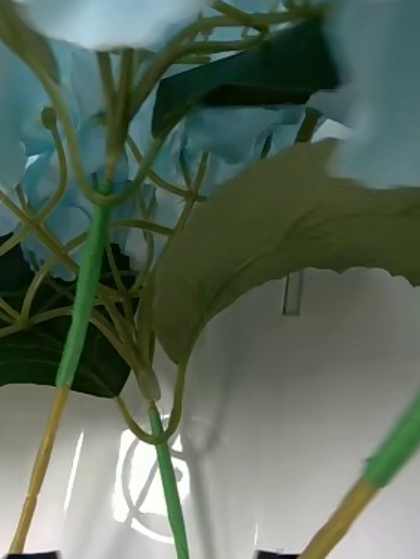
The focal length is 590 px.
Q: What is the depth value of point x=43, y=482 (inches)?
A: around 6.8 in
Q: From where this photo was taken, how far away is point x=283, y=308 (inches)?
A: around 7.2 in
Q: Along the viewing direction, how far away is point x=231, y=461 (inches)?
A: around 6.6 in
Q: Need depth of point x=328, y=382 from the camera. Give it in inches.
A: around 6.8 in
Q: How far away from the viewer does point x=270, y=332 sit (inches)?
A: around 7.1 in
